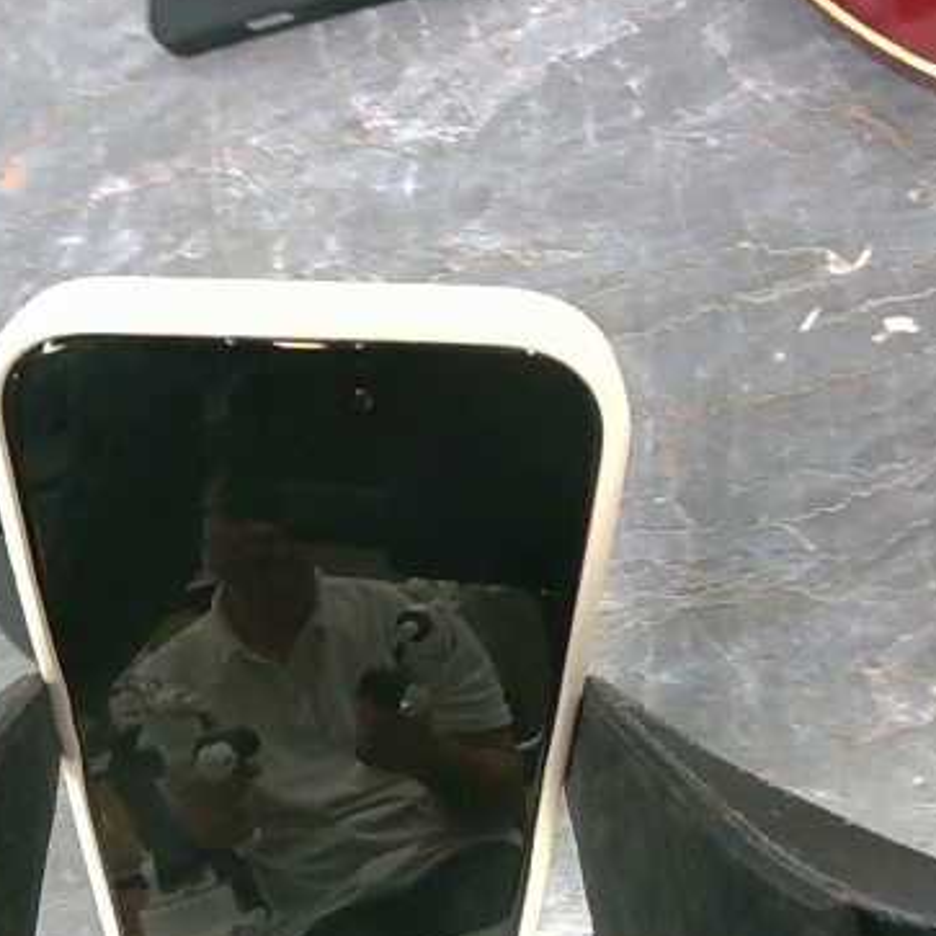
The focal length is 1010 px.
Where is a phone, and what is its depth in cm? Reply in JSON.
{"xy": [279, 493], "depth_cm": 12.0}
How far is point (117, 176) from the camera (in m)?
0.410
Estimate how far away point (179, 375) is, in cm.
11.3
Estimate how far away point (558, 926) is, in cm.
30.4
